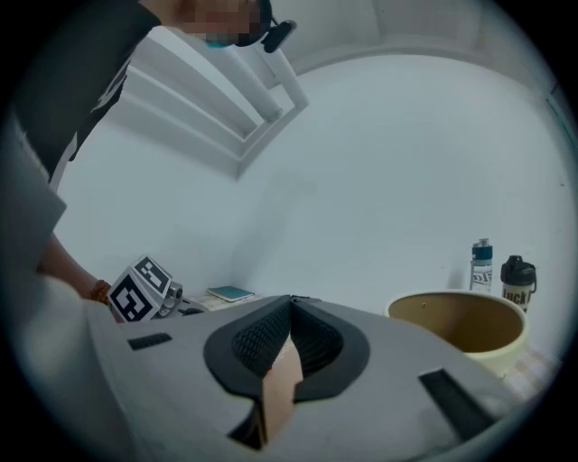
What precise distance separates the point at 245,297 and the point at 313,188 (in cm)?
60.3

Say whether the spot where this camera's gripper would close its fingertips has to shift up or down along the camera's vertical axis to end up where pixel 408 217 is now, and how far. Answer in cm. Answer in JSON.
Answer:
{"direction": "up", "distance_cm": 9.6}

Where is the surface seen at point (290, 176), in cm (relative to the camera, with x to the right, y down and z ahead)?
(0.1, -26.3, 65.2)

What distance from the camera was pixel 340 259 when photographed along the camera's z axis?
1.606 ft

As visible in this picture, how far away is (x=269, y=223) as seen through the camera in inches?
26.35

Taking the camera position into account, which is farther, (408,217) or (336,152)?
(336,152)

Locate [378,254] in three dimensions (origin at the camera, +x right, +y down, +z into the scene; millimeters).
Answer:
(314, 88, 428)

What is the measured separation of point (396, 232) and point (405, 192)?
0.155 meters

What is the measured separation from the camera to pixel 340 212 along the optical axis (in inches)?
20.28

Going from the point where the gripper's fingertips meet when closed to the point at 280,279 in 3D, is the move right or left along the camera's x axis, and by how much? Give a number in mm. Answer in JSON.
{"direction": "left", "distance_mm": 37}

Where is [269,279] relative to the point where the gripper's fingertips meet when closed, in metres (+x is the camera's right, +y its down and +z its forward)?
(-0.091, 0.188, 0.520)

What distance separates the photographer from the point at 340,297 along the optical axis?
1.527 ft

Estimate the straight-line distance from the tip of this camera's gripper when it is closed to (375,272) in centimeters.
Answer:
45.4

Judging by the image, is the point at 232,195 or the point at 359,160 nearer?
the point at 359,160

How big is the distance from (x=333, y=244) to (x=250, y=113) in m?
1.021

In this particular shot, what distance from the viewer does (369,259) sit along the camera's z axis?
44.0 cm

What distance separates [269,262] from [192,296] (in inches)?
17.13

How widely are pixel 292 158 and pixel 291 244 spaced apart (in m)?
0.446

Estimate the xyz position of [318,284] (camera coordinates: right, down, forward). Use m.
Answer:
(0.112, 0.222, 0.513)

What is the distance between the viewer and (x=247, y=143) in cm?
88.0

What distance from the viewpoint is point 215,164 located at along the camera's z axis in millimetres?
734

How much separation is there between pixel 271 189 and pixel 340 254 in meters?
0.469

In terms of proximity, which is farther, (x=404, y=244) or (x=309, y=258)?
(x=309, y=258)

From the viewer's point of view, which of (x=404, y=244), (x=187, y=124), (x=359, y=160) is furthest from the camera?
(x=187, y=124)

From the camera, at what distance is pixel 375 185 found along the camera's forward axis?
46.2 cm

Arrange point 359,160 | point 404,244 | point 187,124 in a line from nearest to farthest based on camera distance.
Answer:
point 404,244
point 359,160
point 187,124

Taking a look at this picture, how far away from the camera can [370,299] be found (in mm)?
414
